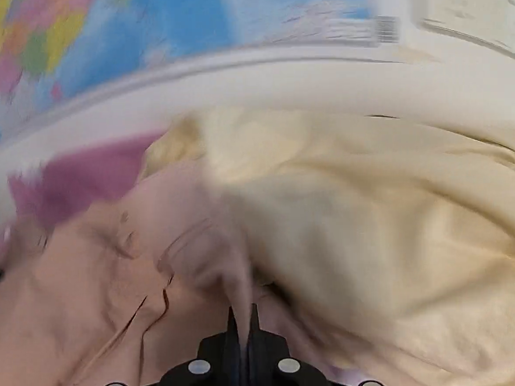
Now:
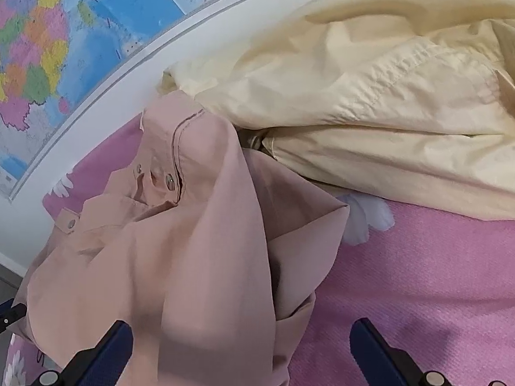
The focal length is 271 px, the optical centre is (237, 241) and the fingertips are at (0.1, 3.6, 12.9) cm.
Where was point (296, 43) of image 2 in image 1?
[384, 193]
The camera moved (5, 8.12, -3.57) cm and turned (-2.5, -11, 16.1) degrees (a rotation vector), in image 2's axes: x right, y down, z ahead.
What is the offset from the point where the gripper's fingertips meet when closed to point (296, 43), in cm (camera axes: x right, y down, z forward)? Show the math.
In image 1: (384, 193)
Lens distortion: significant, but it mostly cancels in the depth
With the camera's turn undone = (384, 193) rotated by (2.5, 11, -16.1) degrees = (437, 121)
Disparity in x = 437 - 296 = 141 px
Pixels from centre = 437 - 237 = 200 px
Depth = (focal length * move right - pixels from centre * move ahead) / disparity = (271 * 5 - 200 * (-3.57)) / 141 = (1355 - (-714)) / 141 = 2069 / 141 = 14.7 cm
Right of the camera ~ 4.1 cm
Down from the camera ~ -13.7 cm
Offset = (right, down, depth) - fingertips = (4.1, -13.7, 14.7) - (0.1, 3.6, 12.9) = (4.0, -17.3, 1.8) cm
Between the fingers? no
